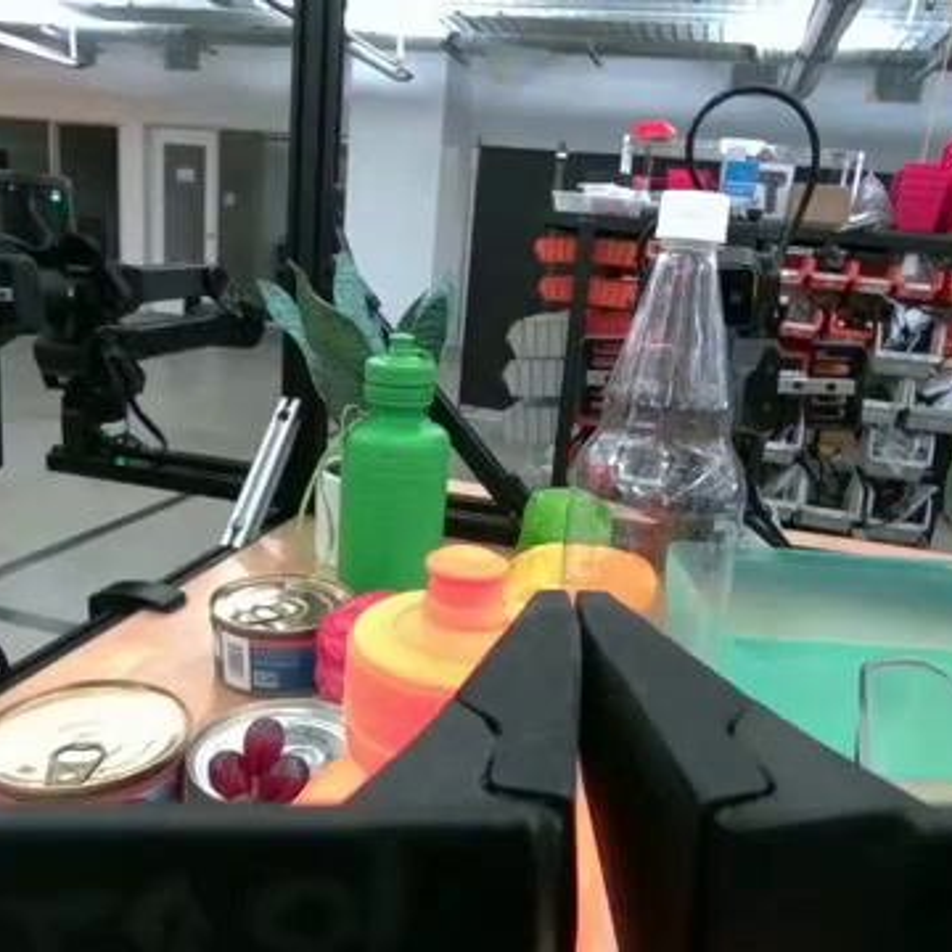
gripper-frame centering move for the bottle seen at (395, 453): left by 7.0 centimeters, down by 11.8 centimeters
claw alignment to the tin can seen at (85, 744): left by 18.1 centimeters, down by 17.5 centimeters
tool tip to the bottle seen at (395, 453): 44.4 centimeters
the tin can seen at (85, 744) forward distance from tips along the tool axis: 20.3 centimeters
